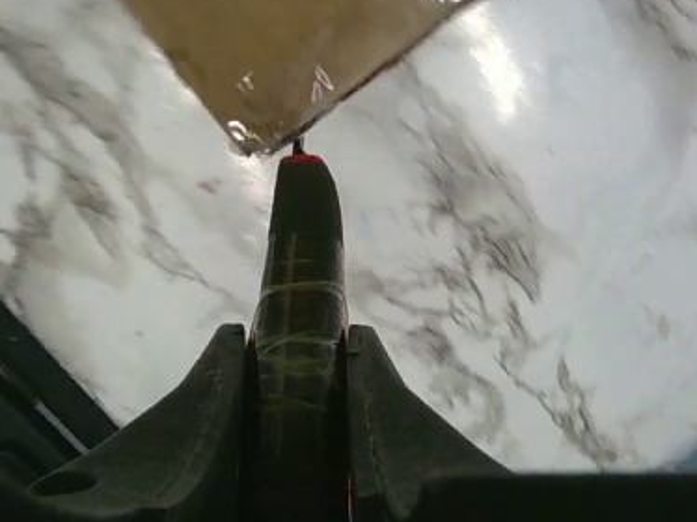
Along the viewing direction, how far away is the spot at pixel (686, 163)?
12.0 inches.
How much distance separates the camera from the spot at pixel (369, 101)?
11.0 inches.
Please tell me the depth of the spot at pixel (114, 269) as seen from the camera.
12.3 inches.
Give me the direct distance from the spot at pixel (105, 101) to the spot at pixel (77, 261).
2.9 inches.
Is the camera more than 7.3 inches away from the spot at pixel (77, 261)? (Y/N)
Y.
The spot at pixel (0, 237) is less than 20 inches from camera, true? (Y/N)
Y.
